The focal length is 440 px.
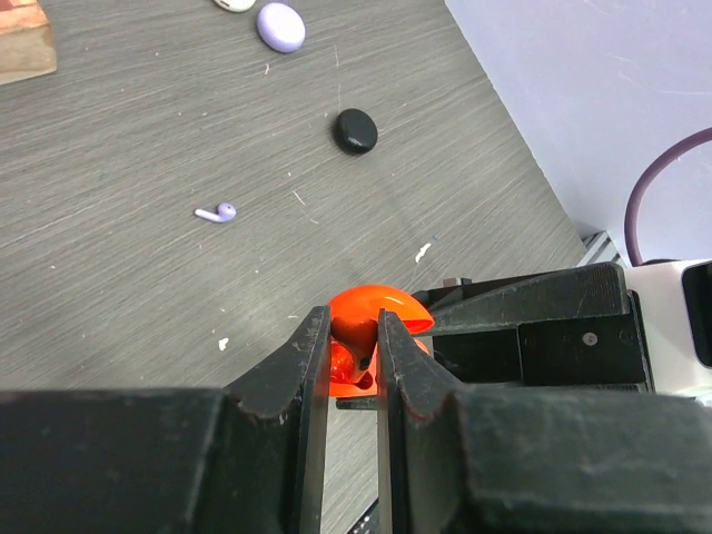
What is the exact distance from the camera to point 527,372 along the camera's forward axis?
8.11 inches

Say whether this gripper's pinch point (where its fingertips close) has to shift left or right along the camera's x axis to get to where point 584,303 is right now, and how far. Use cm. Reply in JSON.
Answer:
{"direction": "right", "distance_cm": 9.6}

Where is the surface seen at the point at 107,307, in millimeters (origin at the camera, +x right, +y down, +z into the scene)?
(-181, 28, 315)

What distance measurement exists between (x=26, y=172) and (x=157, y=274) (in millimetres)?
113

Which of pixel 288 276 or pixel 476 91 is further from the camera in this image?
pixel 476 91

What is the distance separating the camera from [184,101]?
38.1cm

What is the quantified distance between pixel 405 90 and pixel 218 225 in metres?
0.30

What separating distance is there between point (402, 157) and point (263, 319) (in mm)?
250

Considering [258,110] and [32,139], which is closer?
[32,139]

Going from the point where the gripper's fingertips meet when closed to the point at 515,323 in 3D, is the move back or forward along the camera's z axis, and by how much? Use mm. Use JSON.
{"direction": "forward", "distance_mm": 36}

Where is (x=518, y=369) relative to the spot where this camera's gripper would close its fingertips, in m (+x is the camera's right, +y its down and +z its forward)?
(0.080, 0.032, 0.059)

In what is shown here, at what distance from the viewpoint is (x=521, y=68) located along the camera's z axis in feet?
2.06

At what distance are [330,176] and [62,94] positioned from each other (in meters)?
0.23

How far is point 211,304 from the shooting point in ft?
1.16

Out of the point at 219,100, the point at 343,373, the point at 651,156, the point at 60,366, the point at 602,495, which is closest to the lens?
the point at 602,495

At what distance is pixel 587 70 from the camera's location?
0.57 meters

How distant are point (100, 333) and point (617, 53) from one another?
0.64m

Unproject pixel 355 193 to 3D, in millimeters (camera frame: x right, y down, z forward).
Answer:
(-1, -78, 453)

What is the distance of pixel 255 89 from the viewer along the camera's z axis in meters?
0.42

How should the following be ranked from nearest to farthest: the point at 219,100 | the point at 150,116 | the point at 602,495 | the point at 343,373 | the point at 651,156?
the point at 602,495, the point at 343,373, the point at 150,116, the point at 219,100, the point at 651,156

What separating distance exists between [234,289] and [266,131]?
15.8cm

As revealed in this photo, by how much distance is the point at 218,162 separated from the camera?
0.38m

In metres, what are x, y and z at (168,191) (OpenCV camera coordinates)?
(-0.154, -0.063, 0.356)

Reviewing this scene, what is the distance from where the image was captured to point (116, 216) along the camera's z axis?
0.33 meters

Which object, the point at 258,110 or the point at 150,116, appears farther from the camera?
the point at 258,110

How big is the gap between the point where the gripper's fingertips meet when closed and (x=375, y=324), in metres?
0.01

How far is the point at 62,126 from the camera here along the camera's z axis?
0.33 meters
